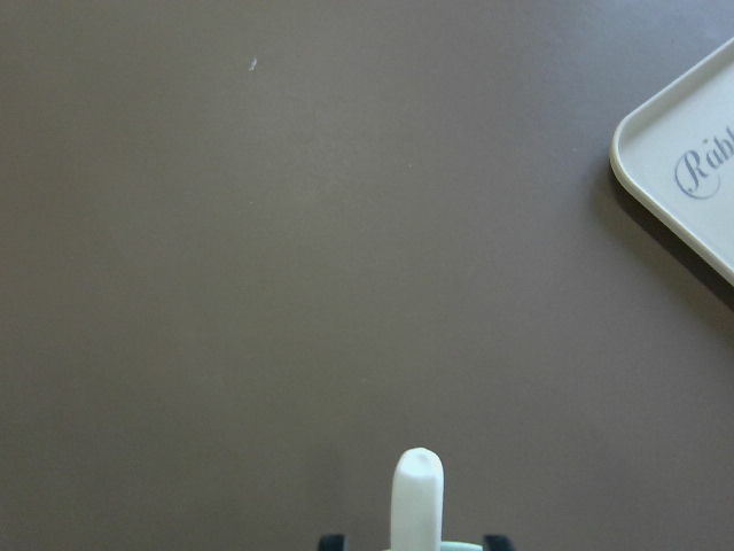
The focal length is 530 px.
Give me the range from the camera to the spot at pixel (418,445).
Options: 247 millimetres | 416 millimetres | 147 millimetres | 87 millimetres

247 millimetres

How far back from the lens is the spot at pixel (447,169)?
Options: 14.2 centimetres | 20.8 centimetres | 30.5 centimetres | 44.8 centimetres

30.5 centimetres

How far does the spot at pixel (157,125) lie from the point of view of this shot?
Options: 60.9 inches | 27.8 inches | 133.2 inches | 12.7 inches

12.7 inches

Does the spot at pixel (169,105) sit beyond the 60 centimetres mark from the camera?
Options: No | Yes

No

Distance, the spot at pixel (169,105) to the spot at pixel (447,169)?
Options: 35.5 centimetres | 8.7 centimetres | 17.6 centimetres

17.6 centimetres

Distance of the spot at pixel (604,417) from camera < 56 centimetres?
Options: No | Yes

Yes

